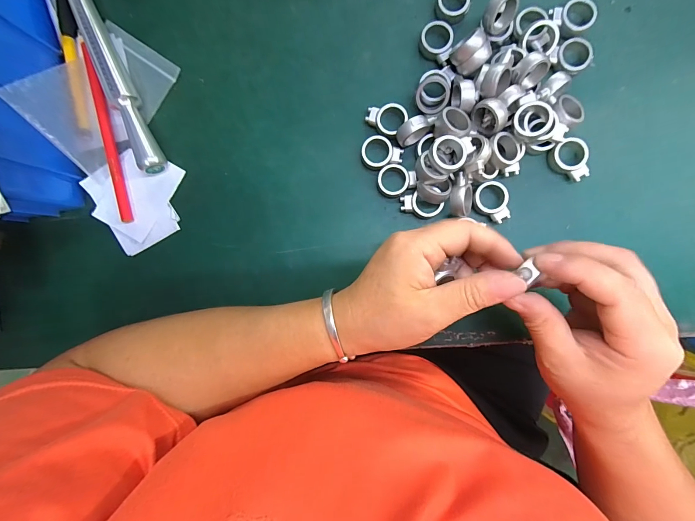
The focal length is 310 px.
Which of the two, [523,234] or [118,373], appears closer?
[118,373]

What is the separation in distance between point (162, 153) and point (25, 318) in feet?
0.665

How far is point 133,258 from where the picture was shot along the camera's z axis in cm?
27.7

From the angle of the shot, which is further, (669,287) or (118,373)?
(669,287)

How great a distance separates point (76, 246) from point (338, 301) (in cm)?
25.0

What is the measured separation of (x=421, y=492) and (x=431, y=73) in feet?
0.950

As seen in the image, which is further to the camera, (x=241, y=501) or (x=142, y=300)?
(x=142, y=300)

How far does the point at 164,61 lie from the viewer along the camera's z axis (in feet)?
0.875

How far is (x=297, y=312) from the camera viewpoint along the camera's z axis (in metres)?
0.207

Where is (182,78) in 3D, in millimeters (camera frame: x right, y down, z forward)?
(-144, -158, 270)

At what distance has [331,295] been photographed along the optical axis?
209 mm

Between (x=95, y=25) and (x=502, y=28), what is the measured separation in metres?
0.331

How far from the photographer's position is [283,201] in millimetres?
268

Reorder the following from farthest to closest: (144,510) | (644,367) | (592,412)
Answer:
(592,412) → (644,367) → (144,510)

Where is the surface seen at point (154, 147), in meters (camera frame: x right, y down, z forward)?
(-0.162, -0.095, 0.260)

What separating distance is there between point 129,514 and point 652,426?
28.8cm

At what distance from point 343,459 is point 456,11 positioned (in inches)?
12.92

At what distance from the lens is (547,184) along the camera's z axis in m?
0.257

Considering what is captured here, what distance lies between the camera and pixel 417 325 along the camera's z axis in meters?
0.180

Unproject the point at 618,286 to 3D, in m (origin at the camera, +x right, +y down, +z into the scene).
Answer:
(0.138, 0.013, 0.159)

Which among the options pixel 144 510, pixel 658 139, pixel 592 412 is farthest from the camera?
pixel 658 139

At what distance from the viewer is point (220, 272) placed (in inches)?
10.72

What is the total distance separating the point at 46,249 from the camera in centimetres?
27.6
